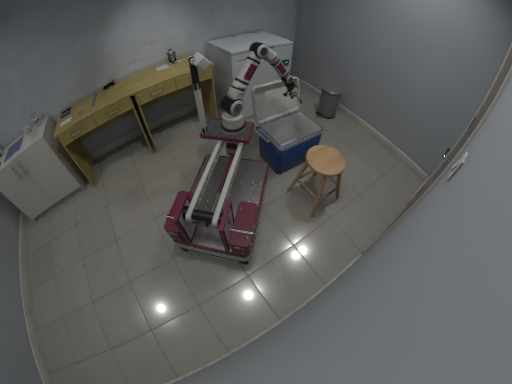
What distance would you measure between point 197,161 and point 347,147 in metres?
1.569

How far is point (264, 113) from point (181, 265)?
1.414m

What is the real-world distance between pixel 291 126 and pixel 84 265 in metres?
2.292

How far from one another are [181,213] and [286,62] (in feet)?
6.440

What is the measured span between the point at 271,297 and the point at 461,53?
2.478 metres

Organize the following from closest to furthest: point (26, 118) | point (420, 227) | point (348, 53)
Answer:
1. point (420, 227)
2. point (26, 118)
3. point (348, 53)

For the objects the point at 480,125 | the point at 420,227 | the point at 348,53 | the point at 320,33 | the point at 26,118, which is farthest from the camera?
the point at 320,33

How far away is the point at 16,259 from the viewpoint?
3.904ft

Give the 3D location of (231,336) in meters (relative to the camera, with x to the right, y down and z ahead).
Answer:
(-0.158, 0.934, 1.209)

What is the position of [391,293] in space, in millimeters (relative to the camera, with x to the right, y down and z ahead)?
(167, 125, 216)

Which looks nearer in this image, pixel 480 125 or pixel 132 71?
pixel 480 125

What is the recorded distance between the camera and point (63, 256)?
1.425 meters

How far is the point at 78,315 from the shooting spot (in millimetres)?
1157

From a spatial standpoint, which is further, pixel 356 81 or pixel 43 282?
pixel 356 81

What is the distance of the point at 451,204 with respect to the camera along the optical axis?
28.0 cm

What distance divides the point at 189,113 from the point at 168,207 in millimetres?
1344

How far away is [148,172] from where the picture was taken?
1981mm

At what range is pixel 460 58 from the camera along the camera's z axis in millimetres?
1017

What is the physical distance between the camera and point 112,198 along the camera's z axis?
1.801 metres

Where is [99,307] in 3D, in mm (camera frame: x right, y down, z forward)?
(-1202, 887, 1229)

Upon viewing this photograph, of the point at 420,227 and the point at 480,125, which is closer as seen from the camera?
the point at 420,227

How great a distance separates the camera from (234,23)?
1948 millimetres

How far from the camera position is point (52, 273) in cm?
131.5
